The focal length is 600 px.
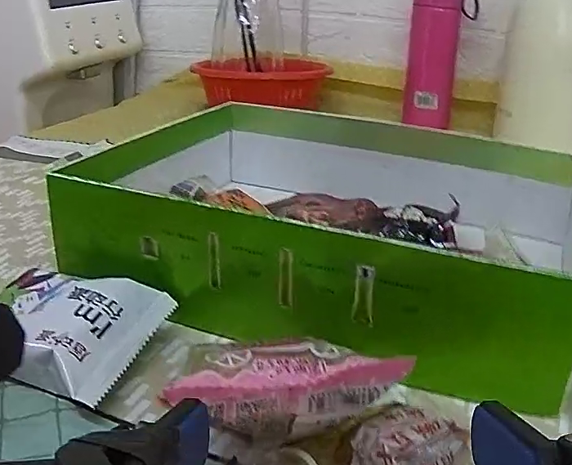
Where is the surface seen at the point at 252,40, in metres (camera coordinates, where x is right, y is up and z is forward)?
(-0.046, 0.246, 0.758)

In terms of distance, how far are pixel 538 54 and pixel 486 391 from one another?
0.517 m

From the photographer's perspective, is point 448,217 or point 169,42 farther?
point 169,42

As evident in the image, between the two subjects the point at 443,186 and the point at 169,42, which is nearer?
the point at 443,186

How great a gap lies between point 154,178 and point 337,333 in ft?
0.653

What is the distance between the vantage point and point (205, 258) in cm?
28.6

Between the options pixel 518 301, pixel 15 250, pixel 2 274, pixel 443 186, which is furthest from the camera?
pixel 443 186

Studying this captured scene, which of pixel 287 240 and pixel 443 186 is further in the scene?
pixel 443 186

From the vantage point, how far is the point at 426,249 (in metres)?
0.237

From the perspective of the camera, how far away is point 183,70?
950mm

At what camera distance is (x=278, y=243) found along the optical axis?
265 millimetres

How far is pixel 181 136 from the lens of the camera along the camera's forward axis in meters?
0.434

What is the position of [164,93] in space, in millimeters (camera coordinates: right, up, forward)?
(-184, 208, 889)

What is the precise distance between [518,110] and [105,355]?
58.0 centimetres

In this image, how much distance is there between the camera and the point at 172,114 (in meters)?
0.771

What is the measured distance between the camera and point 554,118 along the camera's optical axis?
2.123ft

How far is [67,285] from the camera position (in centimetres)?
28.4

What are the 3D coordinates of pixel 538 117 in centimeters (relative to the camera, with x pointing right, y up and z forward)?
(29.0, 13.6, 65.6)

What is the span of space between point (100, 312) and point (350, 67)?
25.62 inches

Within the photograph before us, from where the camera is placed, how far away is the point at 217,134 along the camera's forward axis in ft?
1.573

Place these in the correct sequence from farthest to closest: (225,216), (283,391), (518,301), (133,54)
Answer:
(133,54) → (225,216) → (518,301) → (283,391)

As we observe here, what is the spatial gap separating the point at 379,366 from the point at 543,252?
257mm

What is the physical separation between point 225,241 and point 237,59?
1.749 ft
